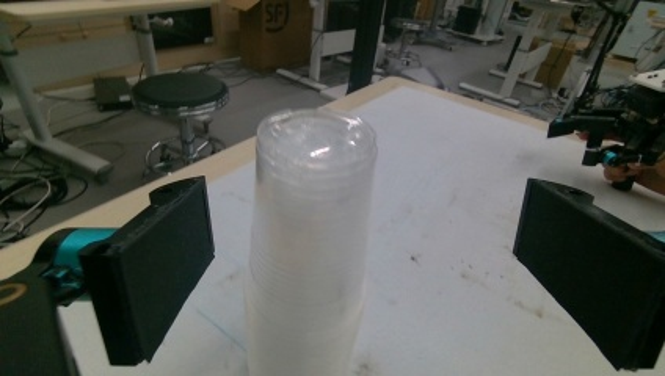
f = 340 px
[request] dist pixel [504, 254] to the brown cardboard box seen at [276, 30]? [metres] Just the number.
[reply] 2.681
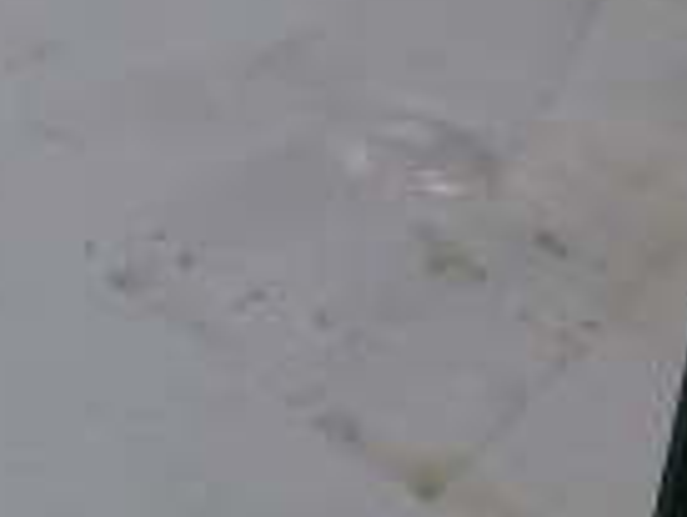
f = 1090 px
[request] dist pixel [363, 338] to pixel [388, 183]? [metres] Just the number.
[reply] 0.070
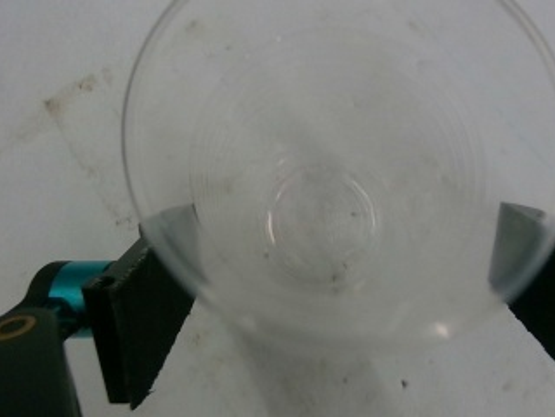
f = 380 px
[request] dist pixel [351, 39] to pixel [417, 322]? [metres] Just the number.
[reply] 0.120
